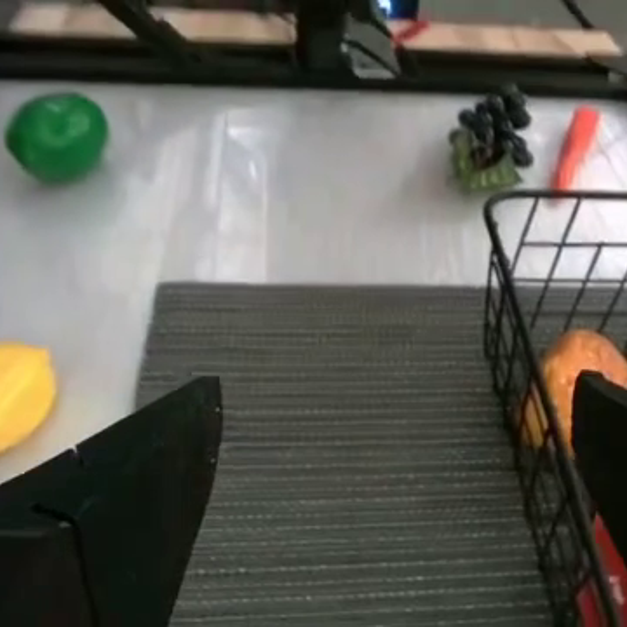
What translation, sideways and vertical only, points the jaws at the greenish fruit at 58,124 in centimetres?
Left: 24.5 centimeters / up: 3.6 centimeters.
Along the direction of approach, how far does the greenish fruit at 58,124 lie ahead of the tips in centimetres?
37.2 centimeters.
